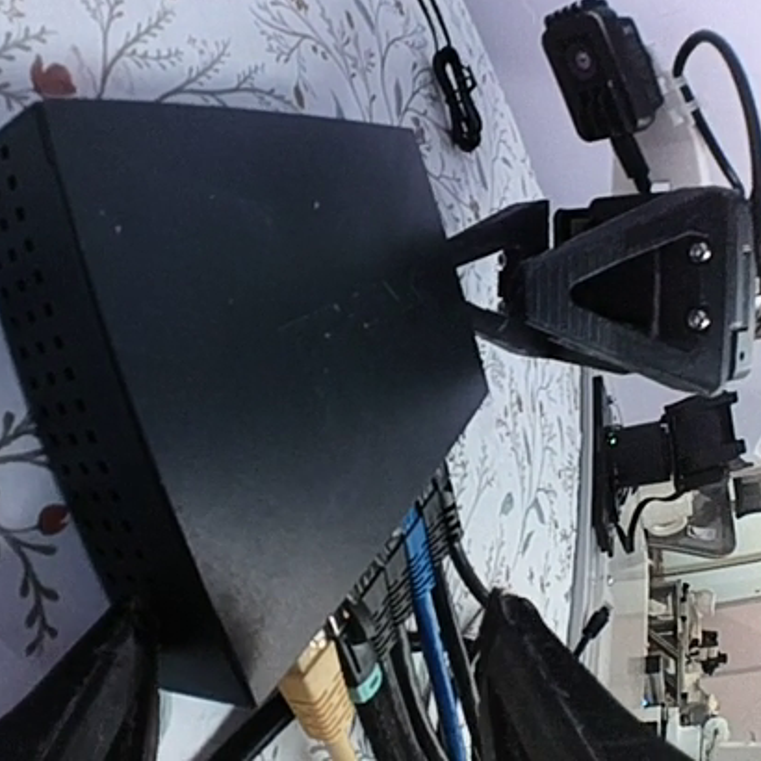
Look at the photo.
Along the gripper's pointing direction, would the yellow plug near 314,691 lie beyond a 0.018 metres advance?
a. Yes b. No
b.
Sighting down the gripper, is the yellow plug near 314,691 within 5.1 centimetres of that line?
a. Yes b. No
a.
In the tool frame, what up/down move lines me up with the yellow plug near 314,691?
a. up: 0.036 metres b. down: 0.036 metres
b.
